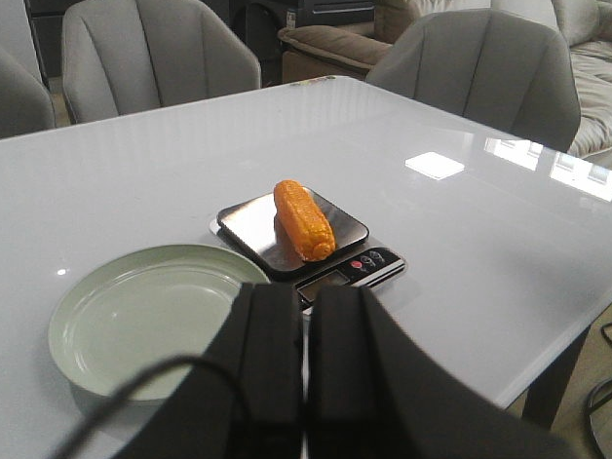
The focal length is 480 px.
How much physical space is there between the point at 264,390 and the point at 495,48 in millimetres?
1239

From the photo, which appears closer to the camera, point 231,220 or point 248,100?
point 231,220

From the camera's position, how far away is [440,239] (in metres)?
0.611

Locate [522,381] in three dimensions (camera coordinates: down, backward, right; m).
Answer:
(0.134, -0.434, 0.192)

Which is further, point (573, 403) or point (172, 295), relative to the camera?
point (573, 403)

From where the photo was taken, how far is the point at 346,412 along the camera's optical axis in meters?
0.077

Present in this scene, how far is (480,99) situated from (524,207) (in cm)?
57.7

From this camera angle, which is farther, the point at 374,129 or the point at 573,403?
the point at 573,403

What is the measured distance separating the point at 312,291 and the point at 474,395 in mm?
413

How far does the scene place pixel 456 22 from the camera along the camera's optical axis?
3.743ft

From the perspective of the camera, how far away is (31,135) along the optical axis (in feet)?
2.675

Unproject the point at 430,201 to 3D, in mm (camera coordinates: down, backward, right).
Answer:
(-41, -688, 179)

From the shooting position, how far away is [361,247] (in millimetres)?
544

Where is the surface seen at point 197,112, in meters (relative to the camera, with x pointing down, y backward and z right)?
(-0.232, -0.939, -0.215)

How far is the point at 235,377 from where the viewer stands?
8.0 cm

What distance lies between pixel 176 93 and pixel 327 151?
2.048 ft

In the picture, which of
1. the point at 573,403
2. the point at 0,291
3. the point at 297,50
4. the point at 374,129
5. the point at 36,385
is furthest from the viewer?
the point at 297,50

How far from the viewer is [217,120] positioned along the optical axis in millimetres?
910

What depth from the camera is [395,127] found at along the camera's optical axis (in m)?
0.922

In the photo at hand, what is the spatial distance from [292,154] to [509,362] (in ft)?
1.566

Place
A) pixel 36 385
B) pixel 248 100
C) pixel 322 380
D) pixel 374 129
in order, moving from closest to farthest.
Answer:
pixel 322 380 → pixel 36 385 → pixel 374 129 → pixel 248 100

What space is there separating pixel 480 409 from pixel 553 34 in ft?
3.929

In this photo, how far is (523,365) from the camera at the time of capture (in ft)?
1.468
